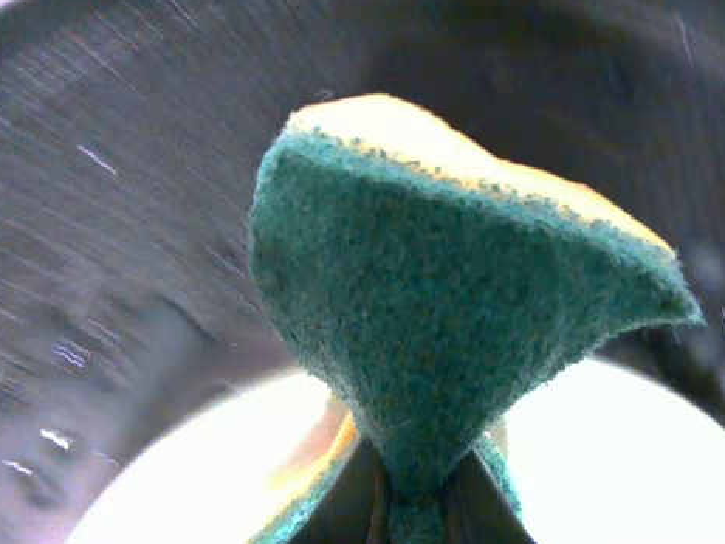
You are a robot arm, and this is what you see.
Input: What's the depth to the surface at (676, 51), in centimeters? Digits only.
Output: 11.1
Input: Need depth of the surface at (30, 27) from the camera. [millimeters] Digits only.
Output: 115
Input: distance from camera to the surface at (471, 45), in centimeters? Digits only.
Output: 11.4
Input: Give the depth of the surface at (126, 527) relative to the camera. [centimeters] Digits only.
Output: 13.1
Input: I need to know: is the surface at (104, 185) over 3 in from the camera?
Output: Yes.
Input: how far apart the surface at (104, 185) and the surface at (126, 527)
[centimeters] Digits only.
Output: 8.4
